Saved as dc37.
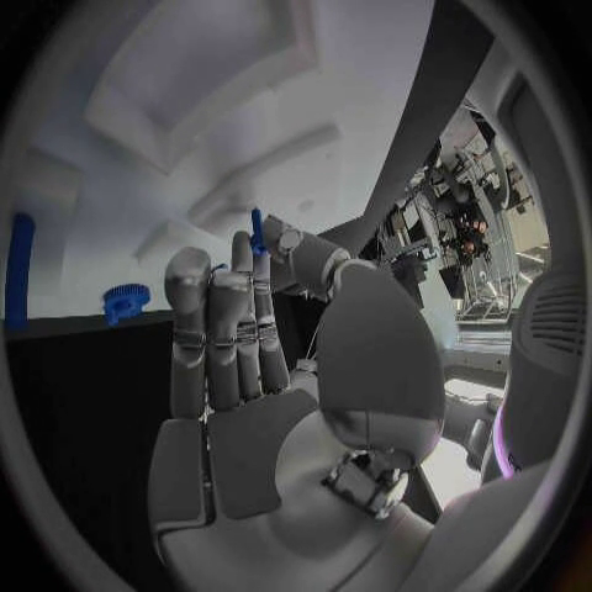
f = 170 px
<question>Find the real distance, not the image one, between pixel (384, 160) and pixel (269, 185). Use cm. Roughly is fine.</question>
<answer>approximately 11 cm</answer>
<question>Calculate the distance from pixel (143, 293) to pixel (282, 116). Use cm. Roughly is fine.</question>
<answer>approximately 21 cm</answer>
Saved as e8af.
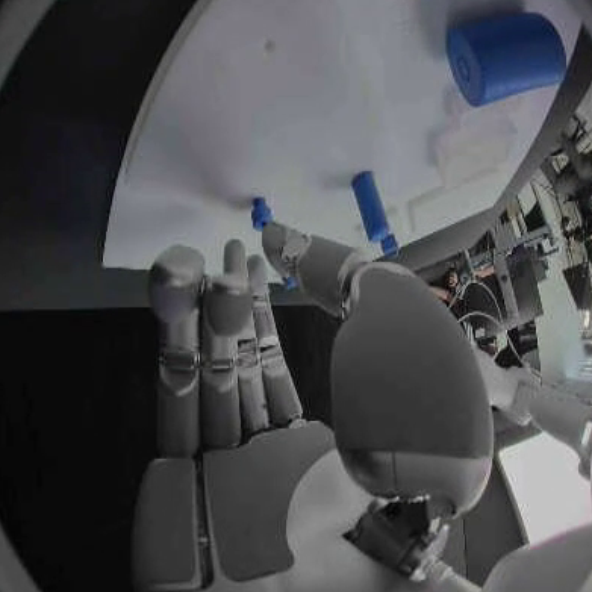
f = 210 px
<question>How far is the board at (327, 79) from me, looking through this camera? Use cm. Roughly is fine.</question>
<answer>approximately 7 cm</answer>
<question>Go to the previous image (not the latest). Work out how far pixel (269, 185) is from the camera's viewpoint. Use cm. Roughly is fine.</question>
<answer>approximately 11 cm</answer>
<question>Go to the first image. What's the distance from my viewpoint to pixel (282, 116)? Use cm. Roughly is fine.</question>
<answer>approximately 7 cm</answer>
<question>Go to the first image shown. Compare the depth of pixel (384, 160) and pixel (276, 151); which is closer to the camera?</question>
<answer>pixel (276, 151)</answer>
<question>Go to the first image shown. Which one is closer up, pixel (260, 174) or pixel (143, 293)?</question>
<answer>pixel (260, 174)</answer>
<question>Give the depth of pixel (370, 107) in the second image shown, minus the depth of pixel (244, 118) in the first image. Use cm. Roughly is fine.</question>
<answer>3 cm</answer>
